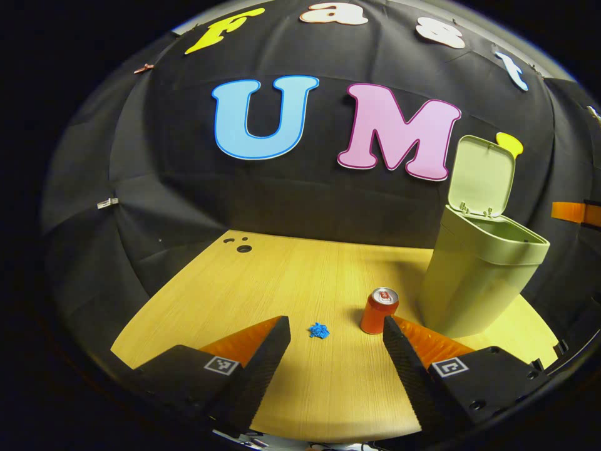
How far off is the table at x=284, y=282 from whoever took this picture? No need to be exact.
about 21 inches
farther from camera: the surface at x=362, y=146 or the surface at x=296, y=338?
the surface at x=362, y=146
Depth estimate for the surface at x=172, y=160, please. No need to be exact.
about 24 inches
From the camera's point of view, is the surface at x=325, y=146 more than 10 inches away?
yes
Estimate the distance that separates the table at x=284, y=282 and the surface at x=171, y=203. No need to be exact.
about 22 inches
